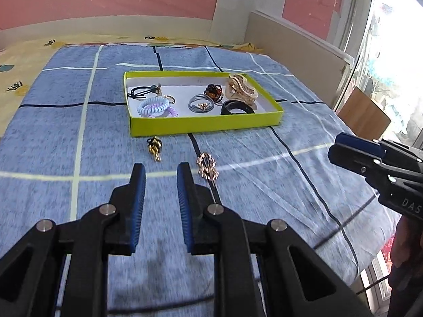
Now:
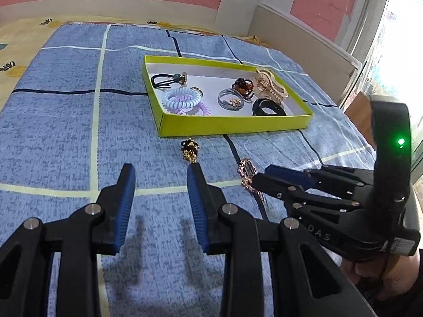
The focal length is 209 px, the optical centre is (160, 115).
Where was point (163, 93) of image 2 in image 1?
[139, 102]
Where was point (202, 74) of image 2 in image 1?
[178, 84]
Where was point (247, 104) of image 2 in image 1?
[217, 107]
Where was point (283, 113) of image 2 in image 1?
[251, 112]
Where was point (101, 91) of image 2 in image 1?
[88, 103]
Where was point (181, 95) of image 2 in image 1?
[154, 103]
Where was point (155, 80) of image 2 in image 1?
[134, 92]
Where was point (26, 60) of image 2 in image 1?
[30, 80]
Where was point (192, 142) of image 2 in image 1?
[155, 139]
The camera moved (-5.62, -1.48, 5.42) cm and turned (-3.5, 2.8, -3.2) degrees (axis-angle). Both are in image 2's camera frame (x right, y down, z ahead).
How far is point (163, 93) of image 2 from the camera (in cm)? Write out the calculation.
Match in image 1: (139, 102)
Lens distortion: small
Without the rotation = (139, 102) rotated by (3.5, -2.8, 3.2) degrees = (130, 88)
Shift in x = 130 - 163 = -33 px
Pixels from centre = 130 - 160 = -30 px
Depth = (focal length × move right - pixels from centre × move ahead) / shift = (209 × (-5.62) - (-30) × 5.42) / (-33) = (-1174.58 - (-162.6)) / (-33) = -1011.98 / (-33) = 30.7 cm
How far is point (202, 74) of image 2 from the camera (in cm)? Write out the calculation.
Match in image 1: (178, 84)
Lens distortion: small
Without the rotation = (178, 84) rotated by (3.5, -2.8, 3.2) degrees = (170, 72)
Shift in x = 170 - 202 = -32 px
Pixels from centre = 170 - 160 = 10 px
Depth = (focal length × move right - pixels from centre × move ahead) / shift = (209 × (-5.62) - 10 × 5.42) / (-32) = (-1174.58 - 54.2) / (-32) = -1228.78 / (-32) = 38.4 cm
